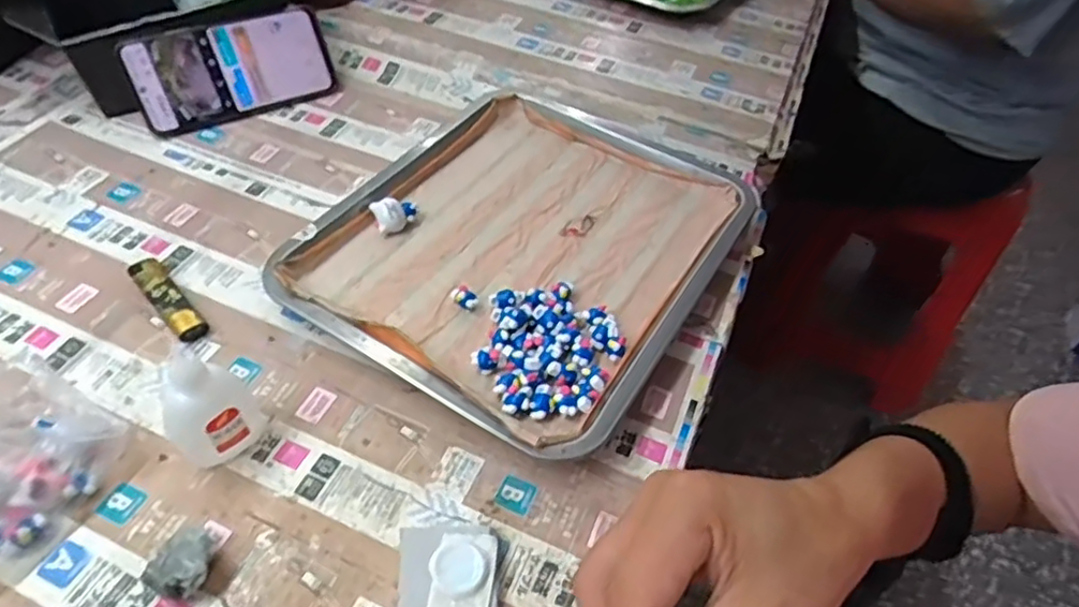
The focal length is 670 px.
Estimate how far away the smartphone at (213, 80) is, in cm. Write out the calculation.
Opposite edges: (133, 92), (325, 41)
True size across the line of sight: about 17.6 cm
Size in pixels = sqrt((325 - 133)^2 + (92 - 41)^2) = 199 px
Depth = focal length * true size / size in pixels = 670 * 17.6 / 199 = 59.3 cm
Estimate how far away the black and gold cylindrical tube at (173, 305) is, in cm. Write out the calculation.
Opposite edges: (138, 261), (197, 341)
True size across the line of sight: about 6.8 cm
Size in pixels = sqrt((197 - 138)^2 + (341 - 261)^2) = 99 px
Depth = focal length * true size / size in pixels = 670 * 6.8 / 99 = 46.0 cm
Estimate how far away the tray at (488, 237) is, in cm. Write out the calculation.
Opposite edges: (295, 233), (615, 429)
True size across the line of sight: about 28.6 cm
Size in pixels = sqrt((615 - 295)^2 + (429 - 233)^2) = 375 px
Depth = focal length * true size / size in pixels = 670 * 28.6 / 375 = 51.1 cm
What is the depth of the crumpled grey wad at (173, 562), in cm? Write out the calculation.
Opposite edges: (210, 532), (157, 593)
True size across the line of sight: about 4.0 cm
Size in pixels = sqrt((210 - 157)^2 + (593 - 532)^2) = 81 px
Depth = focal length * true size / size in pixels = 670 * 4.0 / 81 = 33.1 cm
